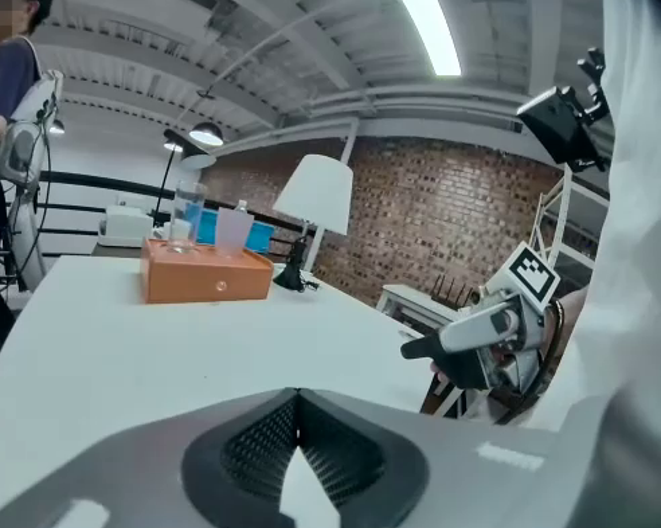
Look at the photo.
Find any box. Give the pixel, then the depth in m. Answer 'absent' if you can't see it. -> column 207, row 270, 0.299 metres
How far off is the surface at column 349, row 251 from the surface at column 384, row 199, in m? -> 0.737 metres.
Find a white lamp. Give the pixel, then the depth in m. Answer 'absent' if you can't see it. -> column 313, row 194, 0.479 metres
